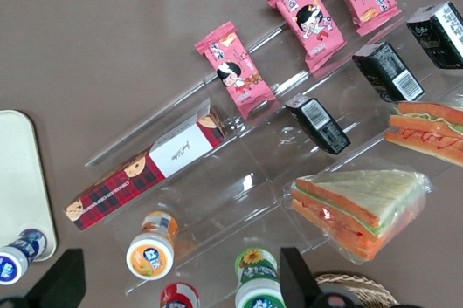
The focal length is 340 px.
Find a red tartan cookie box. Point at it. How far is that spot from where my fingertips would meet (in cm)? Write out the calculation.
Where the fingertips would meet: pixel (185, 251), depth ≈ 15.5 cm
Red tartan cookie box: pixel (199, 134), depth ≈ 42.4 cm
Ahead = object depth - fingertip depth = 42.4 - 15.5 = 26.9 cm
Right of the fingertips ≈ 0.1 cm
Down from the fingertips ≈ -5.4 cm
Straight-line distance = sqrt(ahead^2 + right^2 + down^2) = sqrt(26.9^2 + 0.1^2 + (-5.4)^2) = 27.4 cm
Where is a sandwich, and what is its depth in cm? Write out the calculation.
Pixel: (444, 131)
Opposite edges: (432, 154), (450, 101)
Span in pixels = sqrt((450 - 432)^2 + (154 - 101)^2) = 56 px
True span ≈ 5.3 cm
Depth = focal length * true span / span in pixels = 340 * 5.3 / 56 = 32.2 cm
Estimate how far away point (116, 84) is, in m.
0.53
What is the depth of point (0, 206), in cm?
57.6
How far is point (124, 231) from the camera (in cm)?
57.4
